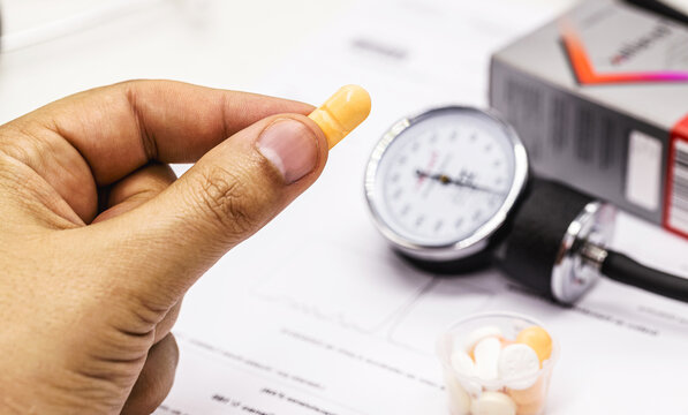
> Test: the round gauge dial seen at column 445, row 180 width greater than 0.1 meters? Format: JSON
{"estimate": false}
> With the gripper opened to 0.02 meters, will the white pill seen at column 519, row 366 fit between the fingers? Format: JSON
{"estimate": true}
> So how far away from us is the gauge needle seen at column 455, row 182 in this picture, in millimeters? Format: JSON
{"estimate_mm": 367}
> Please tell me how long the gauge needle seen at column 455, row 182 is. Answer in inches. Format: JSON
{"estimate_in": 1.0}
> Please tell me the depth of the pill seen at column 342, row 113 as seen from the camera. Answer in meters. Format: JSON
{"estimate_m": 0.299}
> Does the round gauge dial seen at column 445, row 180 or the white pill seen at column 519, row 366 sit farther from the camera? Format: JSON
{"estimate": "round gauge dial"}
